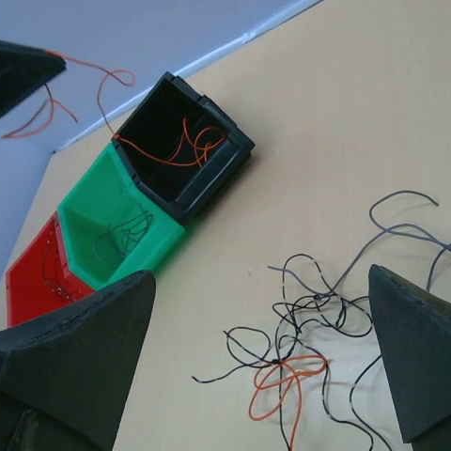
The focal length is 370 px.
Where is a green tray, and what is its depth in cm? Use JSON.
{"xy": [117, 234], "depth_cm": 52.4}
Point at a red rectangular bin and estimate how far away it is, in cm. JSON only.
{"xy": [38, 286], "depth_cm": 52.2}
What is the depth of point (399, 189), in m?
0.306
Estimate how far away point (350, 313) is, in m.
0.287
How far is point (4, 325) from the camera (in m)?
0.641
